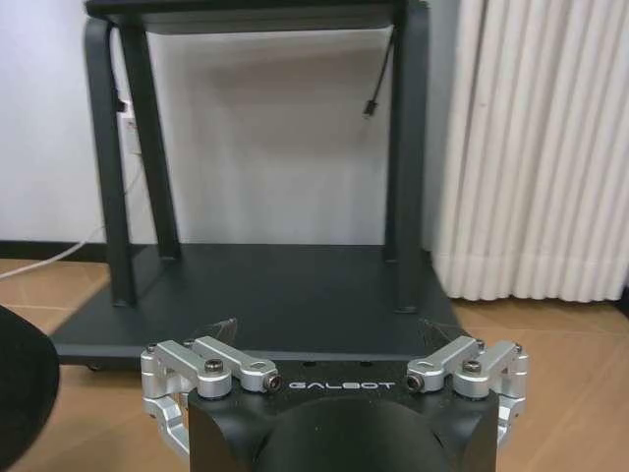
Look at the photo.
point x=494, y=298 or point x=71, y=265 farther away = point x=71, y=265
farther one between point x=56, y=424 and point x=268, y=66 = point x=268, y=66
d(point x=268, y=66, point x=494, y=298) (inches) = 27.7
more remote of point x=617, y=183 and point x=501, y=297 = point x=501, y=297
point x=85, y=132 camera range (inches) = 37.5
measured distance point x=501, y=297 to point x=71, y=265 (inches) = 43.7
